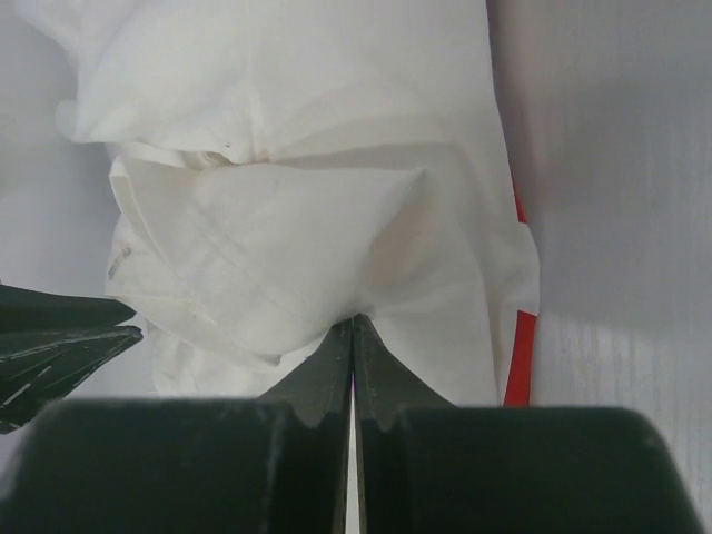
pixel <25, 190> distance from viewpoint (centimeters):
41.7
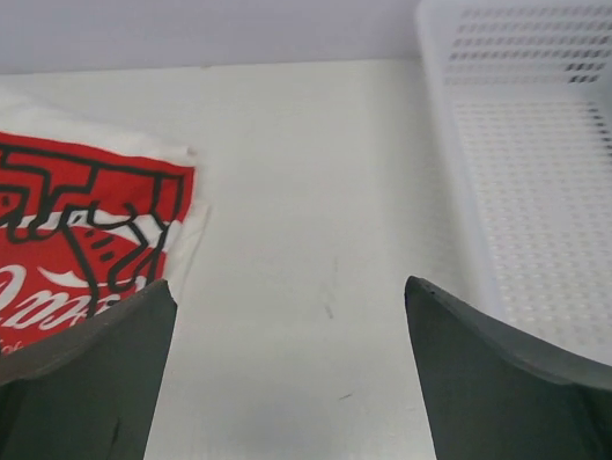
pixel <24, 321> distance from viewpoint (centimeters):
33.0
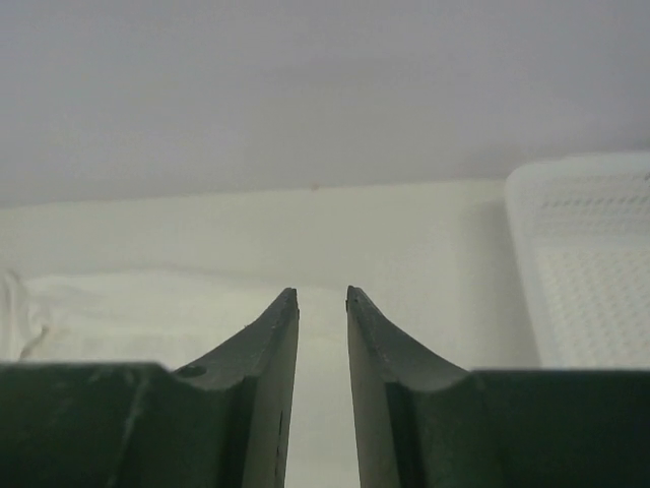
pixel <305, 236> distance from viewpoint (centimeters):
47.7
